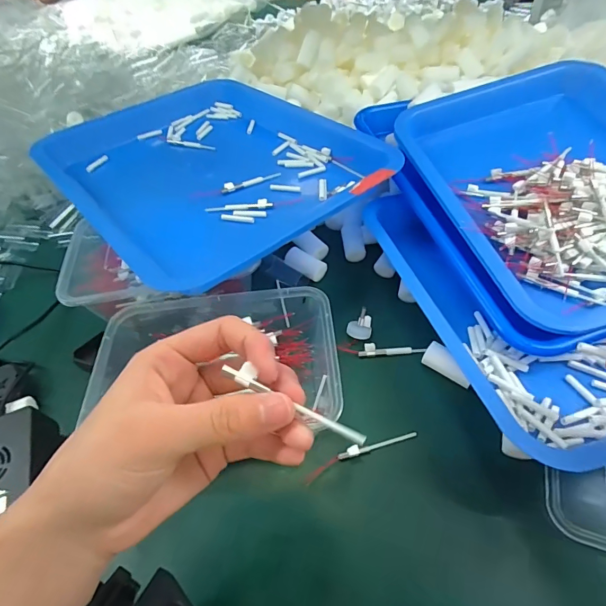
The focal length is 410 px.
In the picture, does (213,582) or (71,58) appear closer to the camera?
(213,582)

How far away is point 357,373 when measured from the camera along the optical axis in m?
0.341

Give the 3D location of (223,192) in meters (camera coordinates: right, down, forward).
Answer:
(-0.078, -0.108, 0.402)

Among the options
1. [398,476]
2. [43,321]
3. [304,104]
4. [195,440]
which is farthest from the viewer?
[304,104]

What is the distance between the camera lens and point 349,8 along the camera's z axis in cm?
75.5

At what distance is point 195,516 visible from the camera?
28.1 cm

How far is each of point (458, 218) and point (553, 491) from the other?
0.693 feet

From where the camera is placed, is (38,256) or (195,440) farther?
(38,256)

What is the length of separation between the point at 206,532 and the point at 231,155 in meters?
0.370

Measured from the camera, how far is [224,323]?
0.191 metres

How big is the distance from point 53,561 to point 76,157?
0.416 m

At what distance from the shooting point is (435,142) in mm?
415

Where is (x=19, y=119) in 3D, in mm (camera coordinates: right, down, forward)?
(-361, -234, 521)

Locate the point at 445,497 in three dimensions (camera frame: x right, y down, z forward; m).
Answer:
(0.100, 0.137, 0.287)

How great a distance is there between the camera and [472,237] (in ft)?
1.083

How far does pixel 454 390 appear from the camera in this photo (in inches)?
12.43

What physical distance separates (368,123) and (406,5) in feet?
1.647

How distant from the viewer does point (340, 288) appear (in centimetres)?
40.0

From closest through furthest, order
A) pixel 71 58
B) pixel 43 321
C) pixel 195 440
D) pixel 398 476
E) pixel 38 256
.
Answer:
1. pixel 195 440
2. pixel 398 476
3. pixel 43 321
4. pixel 38 256
5. pixel 71 58

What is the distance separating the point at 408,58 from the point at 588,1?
0.287 m

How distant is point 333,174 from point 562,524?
0.340 metres

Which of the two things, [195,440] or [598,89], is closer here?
[195,440]

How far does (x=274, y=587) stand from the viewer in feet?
0.857
